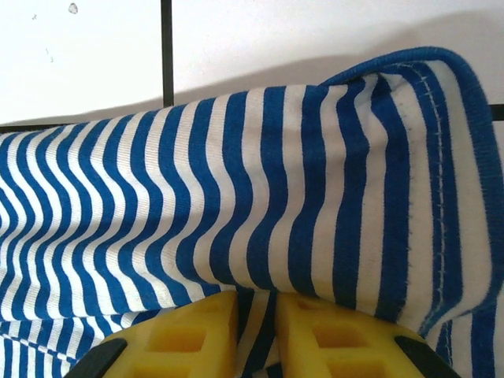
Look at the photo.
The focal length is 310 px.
Estimate the vertical offset, in the gripper's frame, from the end-effector axis to the stitched hem at (452, 197).

up 1.6 inches

Does the end effector need a leftward or rightward shift to align with the stitched hem at (452, 197)?

right

